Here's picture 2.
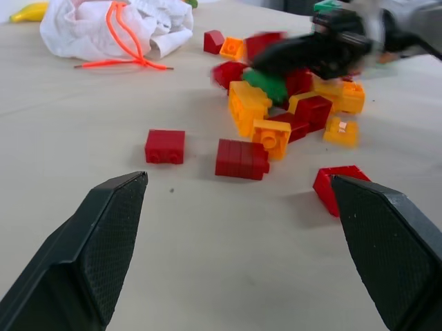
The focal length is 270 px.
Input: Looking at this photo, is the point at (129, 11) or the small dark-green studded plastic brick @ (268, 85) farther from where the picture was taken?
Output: point at (129, 11)
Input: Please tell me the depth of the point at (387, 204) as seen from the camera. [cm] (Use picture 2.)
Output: 7.2
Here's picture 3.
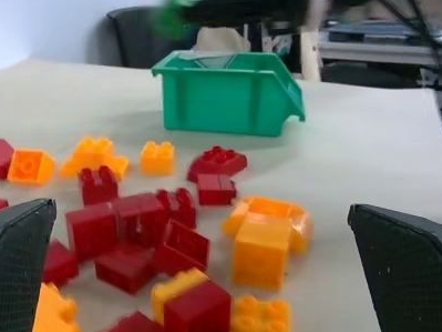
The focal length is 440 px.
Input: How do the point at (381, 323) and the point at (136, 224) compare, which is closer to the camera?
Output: point at (381, 323)
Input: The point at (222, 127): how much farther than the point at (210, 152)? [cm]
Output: 11.0
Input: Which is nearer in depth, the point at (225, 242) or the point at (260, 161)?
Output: point at (225, 242)
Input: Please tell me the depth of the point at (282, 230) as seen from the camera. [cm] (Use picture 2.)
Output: 19.1
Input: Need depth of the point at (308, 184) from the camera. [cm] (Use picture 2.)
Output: 23.0
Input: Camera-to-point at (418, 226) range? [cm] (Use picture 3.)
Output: 8.3
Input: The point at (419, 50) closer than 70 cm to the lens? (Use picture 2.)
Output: Yes
